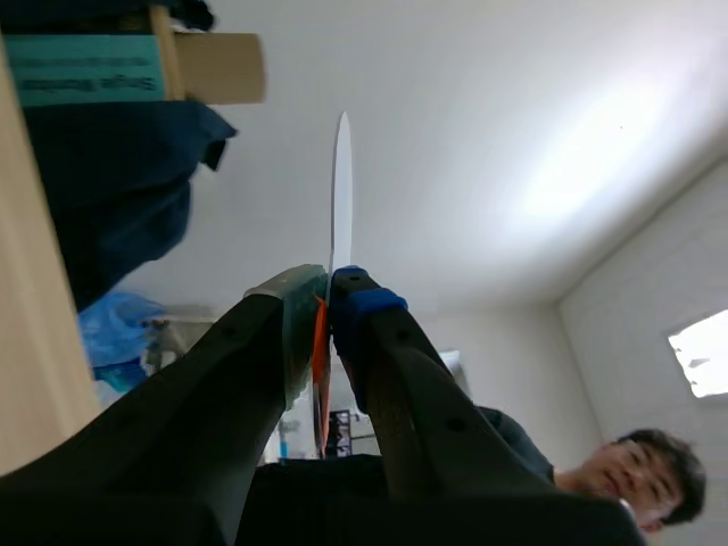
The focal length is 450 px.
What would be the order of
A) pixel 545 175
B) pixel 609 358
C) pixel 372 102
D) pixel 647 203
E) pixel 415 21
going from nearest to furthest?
1. pixel 415 21
2. pixel 372 102
3. pixel 545 175
4. pixel 647 203
5. pixel 609 358

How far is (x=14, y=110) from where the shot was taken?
36.5cm

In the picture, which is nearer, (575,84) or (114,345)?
(575,84)

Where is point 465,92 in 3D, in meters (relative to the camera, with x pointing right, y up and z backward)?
(0.248, 0.467, -1.162)

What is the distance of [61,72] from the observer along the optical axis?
429mm

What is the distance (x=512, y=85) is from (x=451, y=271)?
1006mm

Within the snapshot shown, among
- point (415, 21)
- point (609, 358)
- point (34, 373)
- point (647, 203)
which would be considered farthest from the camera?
point (609, 358)

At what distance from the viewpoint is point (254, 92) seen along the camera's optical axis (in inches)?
20.68

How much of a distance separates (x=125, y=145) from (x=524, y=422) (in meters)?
2.34

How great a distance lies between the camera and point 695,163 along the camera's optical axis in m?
1.55

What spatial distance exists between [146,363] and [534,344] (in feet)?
6.47

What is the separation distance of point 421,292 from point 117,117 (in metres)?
1.85

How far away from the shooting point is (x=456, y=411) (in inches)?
2.69

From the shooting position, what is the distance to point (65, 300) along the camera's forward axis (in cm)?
41.2

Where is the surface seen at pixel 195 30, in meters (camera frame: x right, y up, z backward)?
(-0.206, 0.282, -0.515)

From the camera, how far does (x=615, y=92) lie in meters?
1.22

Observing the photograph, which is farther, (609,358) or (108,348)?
(609,358)

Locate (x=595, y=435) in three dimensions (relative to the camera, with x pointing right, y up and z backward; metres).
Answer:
(1.168, -0.857, -2.294)

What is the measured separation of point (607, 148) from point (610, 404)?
1.39 meters

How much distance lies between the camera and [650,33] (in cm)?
107.2

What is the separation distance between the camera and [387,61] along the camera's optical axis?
1053 millimetres

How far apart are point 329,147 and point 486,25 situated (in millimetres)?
507

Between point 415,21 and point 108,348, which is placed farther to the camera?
point 108,348
